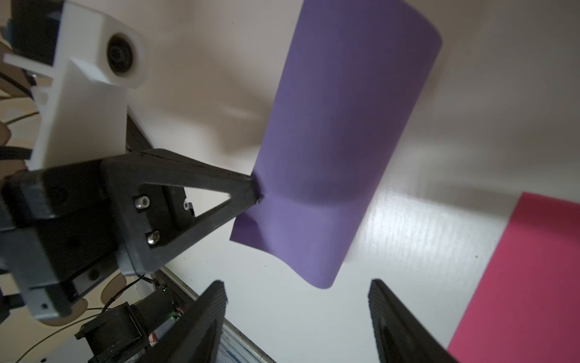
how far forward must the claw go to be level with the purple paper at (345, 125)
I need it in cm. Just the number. 5.2
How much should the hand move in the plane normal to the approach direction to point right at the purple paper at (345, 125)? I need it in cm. 2.7 to the right, then 6.1 up
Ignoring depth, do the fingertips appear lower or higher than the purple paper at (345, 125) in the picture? lower
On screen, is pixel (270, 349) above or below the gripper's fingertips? below
